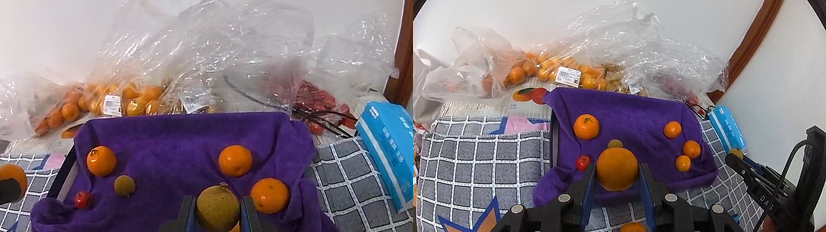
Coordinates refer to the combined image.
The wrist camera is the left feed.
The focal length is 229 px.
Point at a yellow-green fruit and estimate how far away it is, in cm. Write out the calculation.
Location: (217, 213)
Endpoints: (206, 188), (228, 231)
Size in the image = √((228 − 206)² + (231 − 188)²) = 48 px
Real size ≈ 2.4 cm
Depth = focal length × real size / size in the image = 229 × 2.4 / 48 = 11.5 cm
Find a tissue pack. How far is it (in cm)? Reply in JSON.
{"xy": [399, 152], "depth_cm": 21.9}
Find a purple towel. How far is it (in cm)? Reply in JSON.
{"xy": [176, 152], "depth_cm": 32.2}
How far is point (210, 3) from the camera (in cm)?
34.8
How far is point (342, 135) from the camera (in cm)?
31.9
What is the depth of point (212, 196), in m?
0.11
